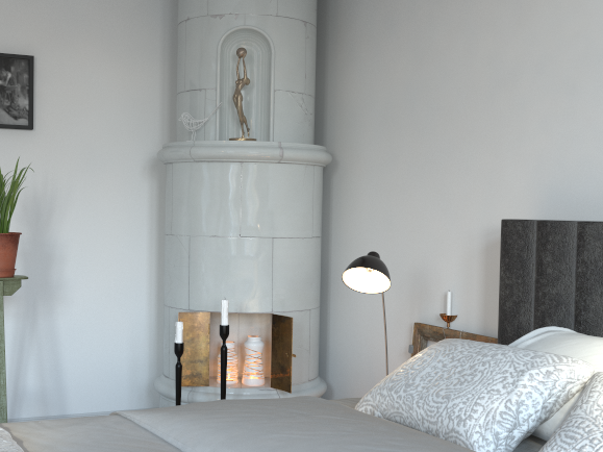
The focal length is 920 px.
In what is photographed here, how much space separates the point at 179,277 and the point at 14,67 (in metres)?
1.21

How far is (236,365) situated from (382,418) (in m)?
1.70

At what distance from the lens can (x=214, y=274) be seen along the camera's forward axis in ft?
12.6

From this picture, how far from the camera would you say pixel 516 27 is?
3.22m

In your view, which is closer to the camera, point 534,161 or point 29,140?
point 534,161

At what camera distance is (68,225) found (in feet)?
13.9

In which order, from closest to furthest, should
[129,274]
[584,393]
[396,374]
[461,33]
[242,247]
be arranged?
1. [584,393]
2. [396,374]
3. [461,33]
4. [242,247]
5. [129,274]

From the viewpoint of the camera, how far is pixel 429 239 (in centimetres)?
363

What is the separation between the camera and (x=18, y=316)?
4128 millimetres

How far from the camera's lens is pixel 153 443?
202cm

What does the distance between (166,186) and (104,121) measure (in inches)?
19.8

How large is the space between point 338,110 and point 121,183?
108cm

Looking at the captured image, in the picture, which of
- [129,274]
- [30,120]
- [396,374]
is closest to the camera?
[396,374]

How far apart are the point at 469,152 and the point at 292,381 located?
4.07 feet

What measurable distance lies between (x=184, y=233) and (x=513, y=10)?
5.23 feet

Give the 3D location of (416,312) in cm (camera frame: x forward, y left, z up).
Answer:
(371, -46, -35)

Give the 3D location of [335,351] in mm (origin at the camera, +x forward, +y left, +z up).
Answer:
(4263, -158, -580)

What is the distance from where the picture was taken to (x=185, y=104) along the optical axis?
4.00 metres

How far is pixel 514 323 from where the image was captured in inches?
116

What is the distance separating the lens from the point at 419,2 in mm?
3718

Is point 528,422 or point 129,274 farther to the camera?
point 129,274

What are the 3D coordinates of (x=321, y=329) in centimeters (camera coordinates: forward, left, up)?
(439, -9, -49)

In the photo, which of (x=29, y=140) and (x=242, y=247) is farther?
(x=29, y=140)
